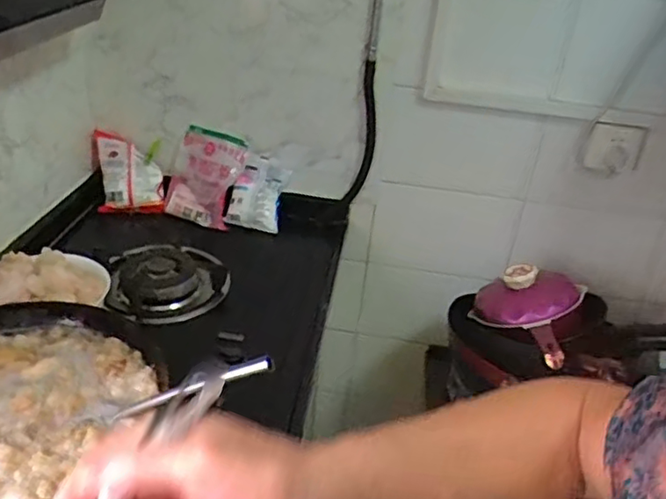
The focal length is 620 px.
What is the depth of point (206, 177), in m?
1.359
